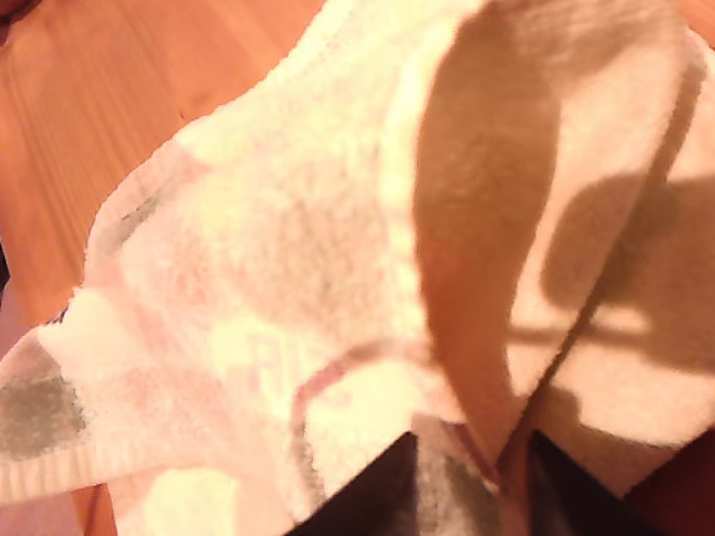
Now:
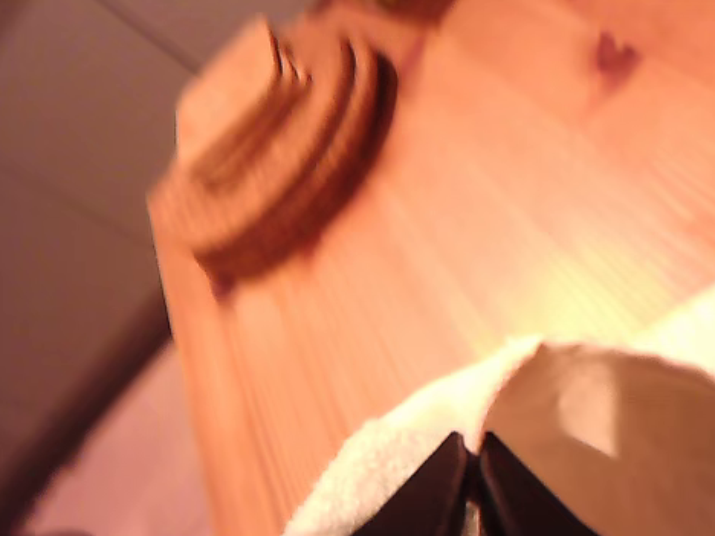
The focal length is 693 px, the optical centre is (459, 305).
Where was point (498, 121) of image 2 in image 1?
out of view
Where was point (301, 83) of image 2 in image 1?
out of view
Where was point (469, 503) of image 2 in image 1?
on the gripper
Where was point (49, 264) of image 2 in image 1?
out of view
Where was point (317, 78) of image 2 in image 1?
out of view
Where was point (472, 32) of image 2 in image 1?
out of view
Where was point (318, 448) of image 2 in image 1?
[91, 161]
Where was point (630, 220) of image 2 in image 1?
out of view
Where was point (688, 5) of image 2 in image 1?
out of view
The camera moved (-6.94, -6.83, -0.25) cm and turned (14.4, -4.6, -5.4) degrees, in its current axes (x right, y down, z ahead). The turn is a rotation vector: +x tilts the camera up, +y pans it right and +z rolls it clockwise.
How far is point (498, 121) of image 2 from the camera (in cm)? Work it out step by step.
Same point in image 1: out of view, so can't triangulate
Depth by eye ~ 37.3 cm
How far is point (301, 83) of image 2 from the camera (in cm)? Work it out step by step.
Same point in image 1: out of view, so can't triangulate
Depth by eye ~ 44.2 cm
